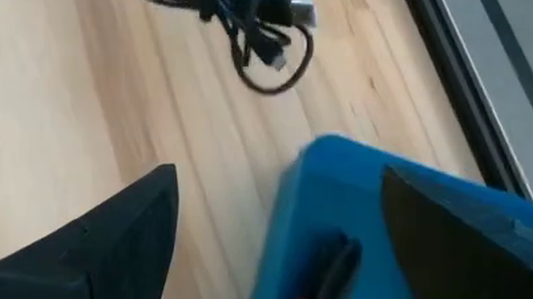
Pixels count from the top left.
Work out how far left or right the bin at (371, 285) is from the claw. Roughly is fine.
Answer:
Right by 0.08 meters
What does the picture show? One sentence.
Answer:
A gripper's two dark fingers reach over a wooden surface with a blue bin and a bundle of black cable on it.
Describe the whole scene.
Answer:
A blue bin with a dark object inside sits on a light wooden surface, seen between two dark gripper fingers. A coiled black cable lies near the top of the view. Along the right side there is a grey surface with a black edge.
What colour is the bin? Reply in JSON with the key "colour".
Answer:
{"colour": "blue"}
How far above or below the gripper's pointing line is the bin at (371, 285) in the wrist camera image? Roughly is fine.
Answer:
Down by 0.18 meters
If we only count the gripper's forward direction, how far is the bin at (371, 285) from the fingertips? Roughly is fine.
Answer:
0.15 meters
